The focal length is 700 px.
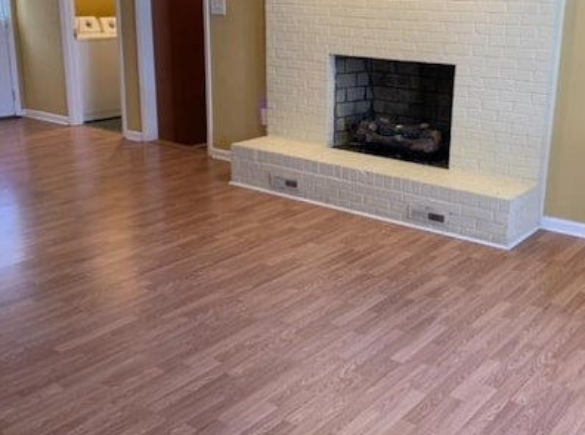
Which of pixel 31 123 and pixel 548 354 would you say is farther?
pixel 31 123

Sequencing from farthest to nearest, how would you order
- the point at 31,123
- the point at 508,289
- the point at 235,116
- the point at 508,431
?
1. the point at 31,123
2. the point at 235,116
3. the point at 508,289
4. the point at 508,431

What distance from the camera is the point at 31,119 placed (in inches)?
290

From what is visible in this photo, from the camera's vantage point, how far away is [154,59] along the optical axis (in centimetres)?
622

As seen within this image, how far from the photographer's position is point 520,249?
12.6ft

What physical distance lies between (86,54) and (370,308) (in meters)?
5.05

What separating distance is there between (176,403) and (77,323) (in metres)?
0.80

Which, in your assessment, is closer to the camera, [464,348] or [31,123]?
[464,348]

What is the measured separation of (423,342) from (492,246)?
1.23 m

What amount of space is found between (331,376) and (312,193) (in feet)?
7.15

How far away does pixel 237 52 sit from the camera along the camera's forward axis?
5.50 m

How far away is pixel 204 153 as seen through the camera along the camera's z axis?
6.01 metres

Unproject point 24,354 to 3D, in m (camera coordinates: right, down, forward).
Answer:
(-1.03, 0.52, 2.82)

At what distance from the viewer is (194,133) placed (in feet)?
21.3

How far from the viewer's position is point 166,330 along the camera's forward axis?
2988 millimetres

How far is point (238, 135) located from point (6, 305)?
279cm

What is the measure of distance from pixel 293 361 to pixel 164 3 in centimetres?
427

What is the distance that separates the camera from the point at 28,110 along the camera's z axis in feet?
24.5

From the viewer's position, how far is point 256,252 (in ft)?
12.6

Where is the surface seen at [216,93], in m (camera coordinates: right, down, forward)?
(-0.61, -1.01, 5.73)

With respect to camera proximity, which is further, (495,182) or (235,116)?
(235,116)

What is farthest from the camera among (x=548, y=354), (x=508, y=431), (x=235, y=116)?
(x=235, y=116)

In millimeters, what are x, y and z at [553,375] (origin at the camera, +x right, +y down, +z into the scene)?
(991, 599, 2605)
